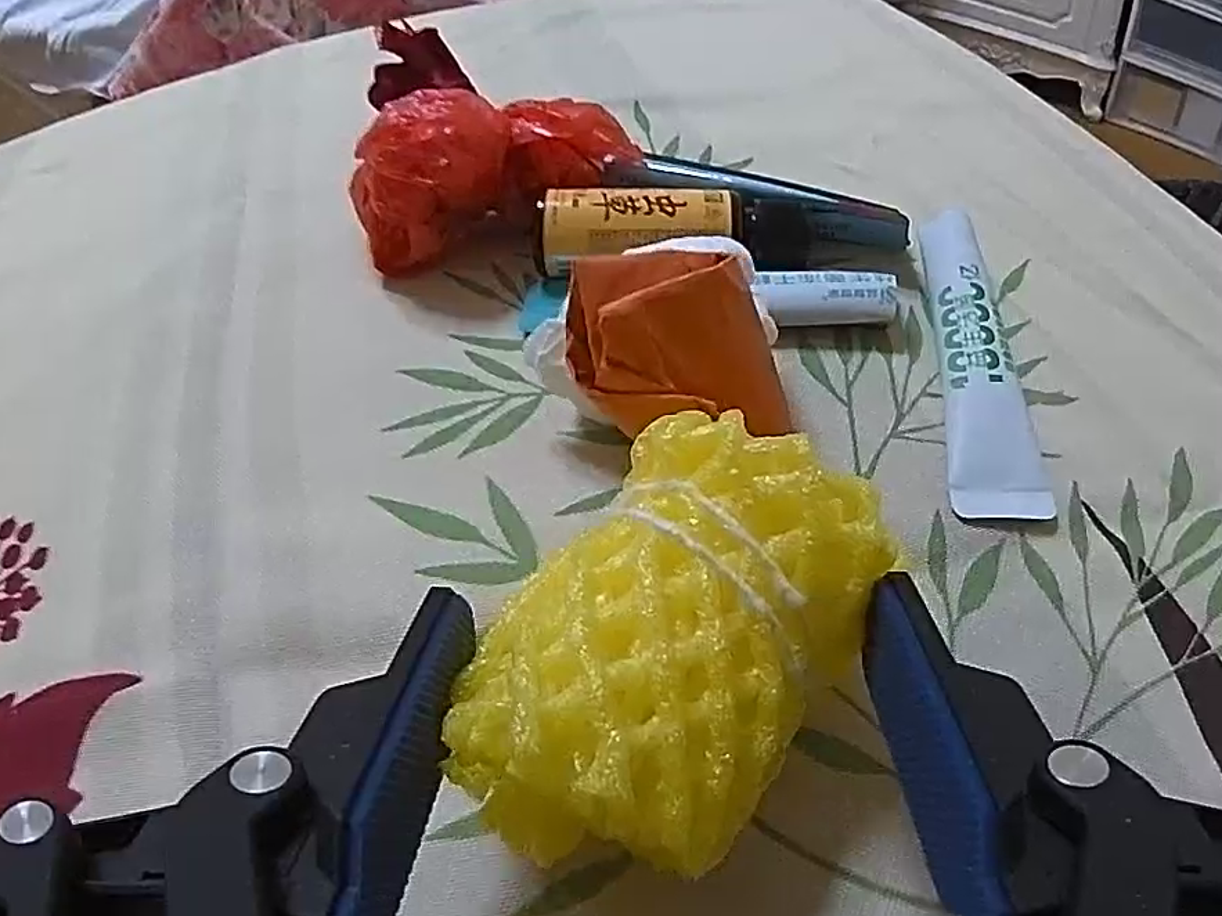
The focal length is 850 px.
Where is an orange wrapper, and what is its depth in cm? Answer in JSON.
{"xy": [677, 336], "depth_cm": 15.0}
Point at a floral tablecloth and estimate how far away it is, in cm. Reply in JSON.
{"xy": [33, 347], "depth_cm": 21.0}
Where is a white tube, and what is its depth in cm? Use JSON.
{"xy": [980, 363], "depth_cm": 18.9}
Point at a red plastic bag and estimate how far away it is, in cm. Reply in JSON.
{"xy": [449, 169], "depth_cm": 20.6}
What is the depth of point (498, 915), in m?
0.114
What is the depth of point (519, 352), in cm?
20.7
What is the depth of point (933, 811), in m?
0.081
